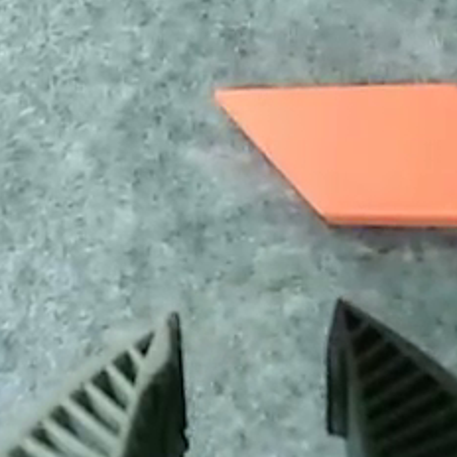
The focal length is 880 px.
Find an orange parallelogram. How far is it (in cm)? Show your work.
Location: (410, 154)
Edges: (408, 227), (410, 83)
Size in pixels = √((410 - 408)² + (227 - 83)²) = 144 px
Real size ≈ 2.5 cm
Depth = focal length · real size / size in pixels = 880 · 2.5 / 144 = 15.3 cm
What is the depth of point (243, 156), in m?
0.169
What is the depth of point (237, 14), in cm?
17.6
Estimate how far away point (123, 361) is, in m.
0.119
